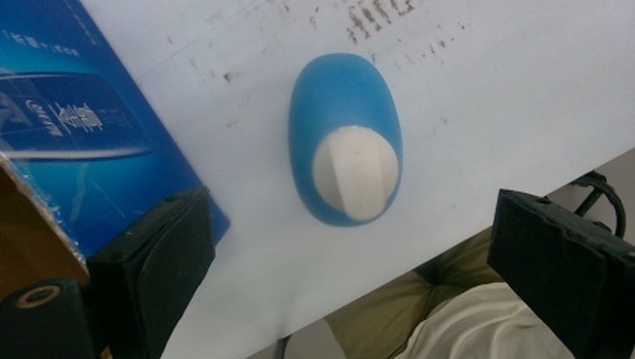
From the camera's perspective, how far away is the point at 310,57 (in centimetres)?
29.1

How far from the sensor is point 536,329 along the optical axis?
411 millimetres

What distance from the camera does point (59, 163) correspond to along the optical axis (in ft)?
0.534

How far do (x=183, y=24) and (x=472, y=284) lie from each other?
0.512 metres

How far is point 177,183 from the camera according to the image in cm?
26.8

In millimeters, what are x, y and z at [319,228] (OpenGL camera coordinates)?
(2, -48, -328)

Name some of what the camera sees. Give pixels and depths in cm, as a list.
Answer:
- blue box [83, 135]: 19.0 cm
- bottle [345, 112]: 12.8 cm

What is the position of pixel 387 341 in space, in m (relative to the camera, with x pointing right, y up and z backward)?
(0.103, -0.241, -0.481)

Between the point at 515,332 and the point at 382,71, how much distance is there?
37.6cm

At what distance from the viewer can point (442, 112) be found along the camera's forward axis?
30.6 centimetres

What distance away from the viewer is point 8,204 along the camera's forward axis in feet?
0.754

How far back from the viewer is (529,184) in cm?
32.6

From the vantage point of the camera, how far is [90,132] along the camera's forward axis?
0.199m

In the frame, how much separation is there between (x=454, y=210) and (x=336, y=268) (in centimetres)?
13.5

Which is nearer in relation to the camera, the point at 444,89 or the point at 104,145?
the point at 104,145

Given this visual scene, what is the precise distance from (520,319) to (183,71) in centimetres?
50.3

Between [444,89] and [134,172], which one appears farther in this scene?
[444,89]

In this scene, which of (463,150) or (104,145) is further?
(463,150)
